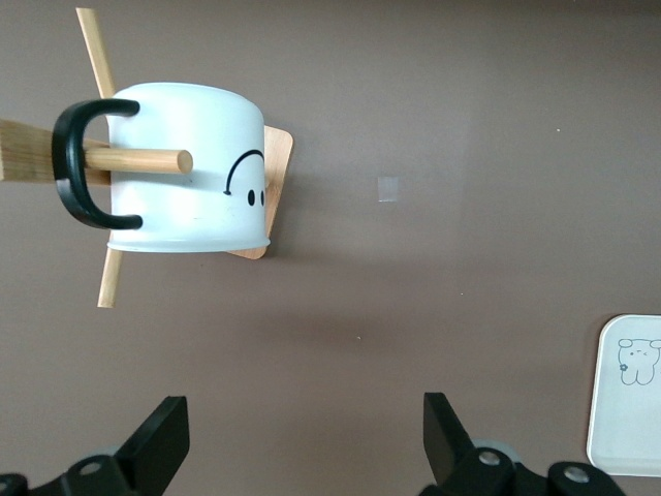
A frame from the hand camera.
end effector tip to the cup near (212, 212) distance - 11.1 centimeters
